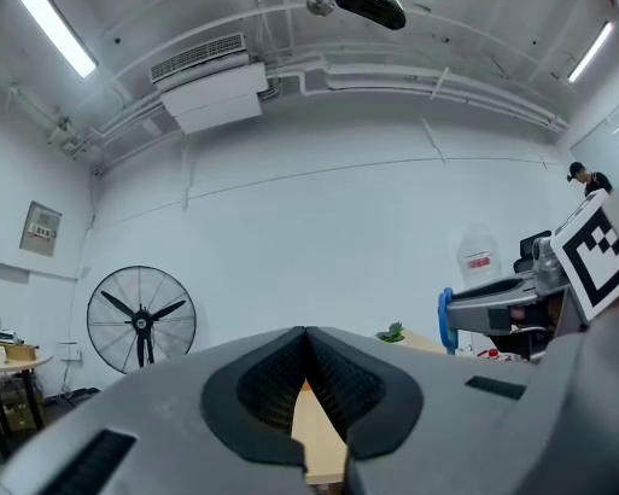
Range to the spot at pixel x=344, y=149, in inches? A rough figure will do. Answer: Around 62 inches.
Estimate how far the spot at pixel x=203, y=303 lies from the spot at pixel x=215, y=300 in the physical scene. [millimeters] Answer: Looks like 109 millimeters.
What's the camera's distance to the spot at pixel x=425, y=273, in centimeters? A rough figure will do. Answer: That's 128 centimeters.
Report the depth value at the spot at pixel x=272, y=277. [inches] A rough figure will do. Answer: Close to 51 inches.
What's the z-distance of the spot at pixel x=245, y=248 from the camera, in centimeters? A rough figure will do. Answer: Around 135 centimeters.
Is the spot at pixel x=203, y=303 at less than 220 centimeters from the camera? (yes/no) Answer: Yes
